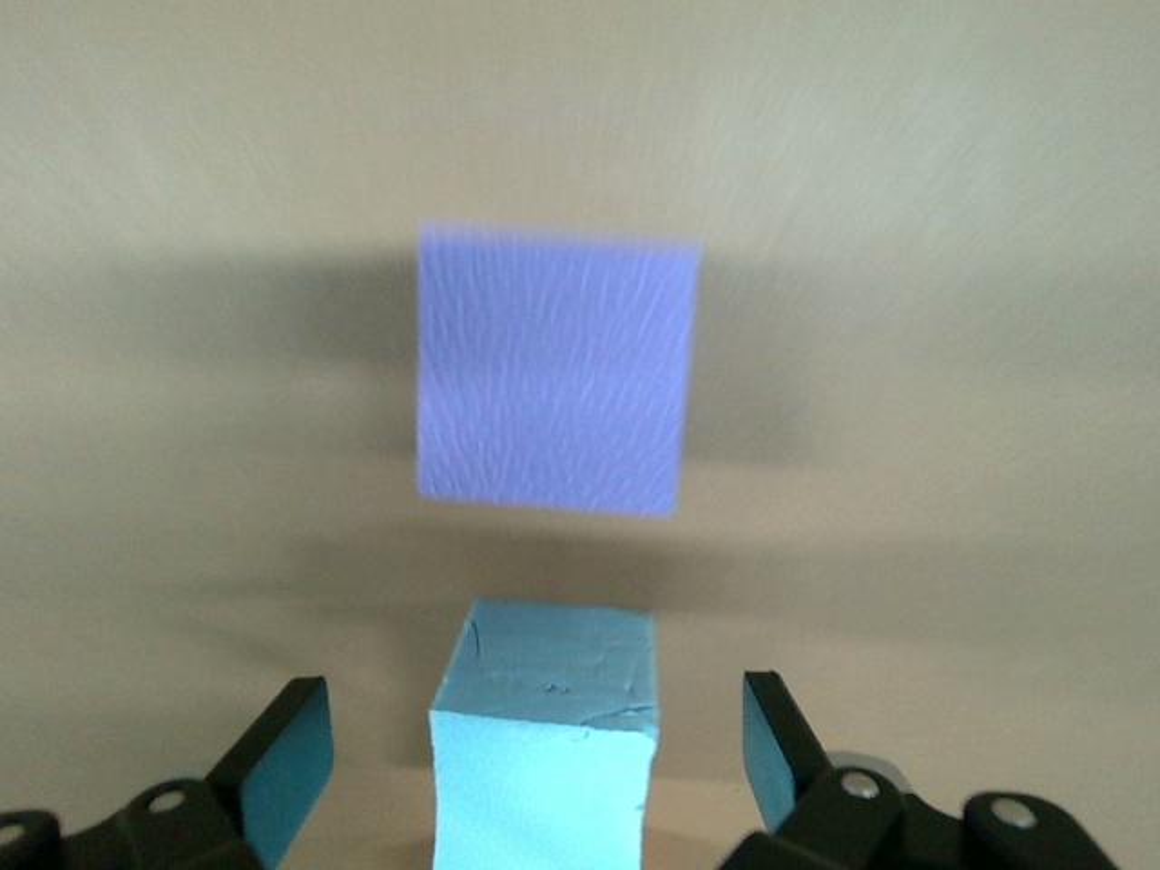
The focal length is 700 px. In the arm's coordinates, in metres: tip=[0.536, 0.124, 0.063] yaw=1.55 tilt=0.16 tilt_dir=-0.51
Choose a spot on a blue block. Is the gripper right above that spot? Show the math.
Blue block: at (553, 675)
Going straight down, the gripper lands at: (564, 569)
Offset right in the image ≈ 0.000 m
Offset up in the image ≈ -0.013 m
Image right, in the arm's axes = (cos(yaw), sin(yaw)) = (cos(1.55), sin(1.55)) = (0.021, 1.000)
Image up, in the arm's axes = (-sin(yaw), cos(yaw)) = (-1.000, 0.021)
Move = offset right × image right + offset up × image up = 0.000 × (0.021, 1.000) + (-0.013) × (-1.000, 0.021) = (0.013, 0.000) m
Goal = tip + move = (0.536, 0.124) + (0.013, 0.000) = (0.549, 0.124) m
Distance to move = √(0.013² + 0.000²) = 0.013 m
Lined up (within 0.02 m)? 0.013 < 0.02, so yes
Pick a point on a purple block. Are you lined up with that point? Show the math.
Purple block: at (559, 370)
Going straight down, the gripper lands at: (564, 569)
Offset right in the image ≈ 0.005 m
Offset up in the image ≈ 0.075 m
Image right, in the arm's axes = (cos(yaw), sin(yaw)) = (cos(1.55), sin(1.55)) = (0.021, 1.000)
Image up, in the arm's axes = (-sin(yaw), cos(yaw)) = (-1.000, 0.021)
Move = offset right × image right + offset up × image up = 0.005 × (0.021, 1.000) + 0.075 × (-1.000, 0.021) = (-0.075, 0.007) m
Goal = tip + move = (0.536, 0.124) + (-0.075, 0.007) = (0.461, 0.131) m
Distance to move = √((-0.075)² + 0.007²) = 0.075 m
Lined up (within 0.02 m)? 0.075 ≥ 0.02, so no
